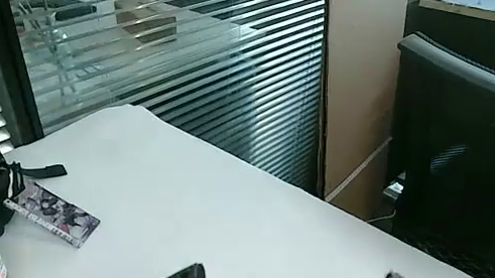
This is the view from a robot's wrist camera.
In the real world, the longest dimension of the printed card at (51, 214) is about 0.094 meters.
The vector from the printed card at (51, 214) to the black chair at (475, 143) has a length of 0.505 meters.
